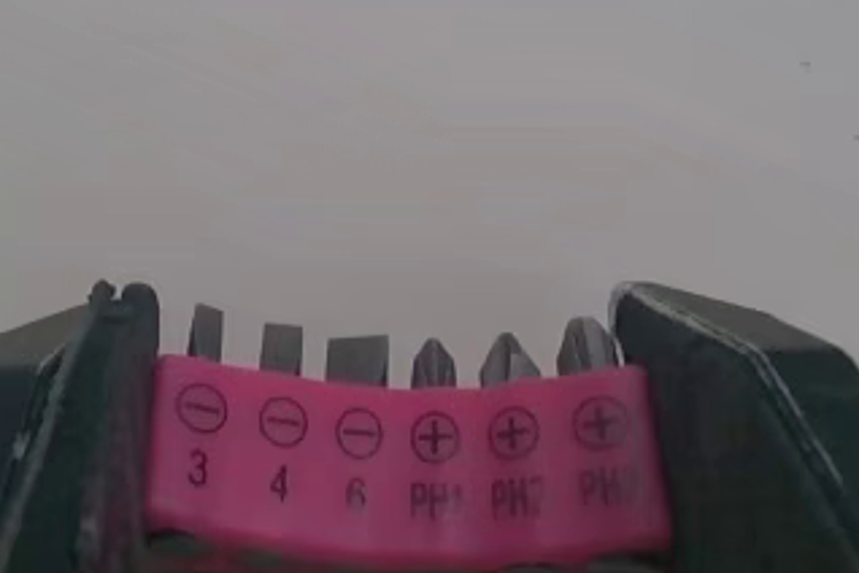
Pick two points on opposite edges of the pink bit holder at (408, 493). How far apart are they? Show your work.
Actual size ≈ 1.6 cm
Endpoints: (406, 569), (411, 388)
Apparent size = √((411 - 406)² + (569 - 388)²) = 181 px
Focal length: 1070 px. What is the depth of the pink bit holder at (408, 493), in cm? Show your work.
Distance from the camera = focal length · actual size / apparent size = 1070 · 1.6 / 181 = 9.5 cm
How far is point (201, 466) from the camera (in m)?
0.090
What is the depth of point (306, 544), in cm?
8.8
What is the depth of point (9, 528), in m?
0.061
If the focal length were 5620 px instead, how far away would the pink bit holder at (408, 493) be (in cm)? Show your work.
Distance from the camera = focal length · actual size / apparent size = 5620 · 1.6 / 181 = 49.7 cm
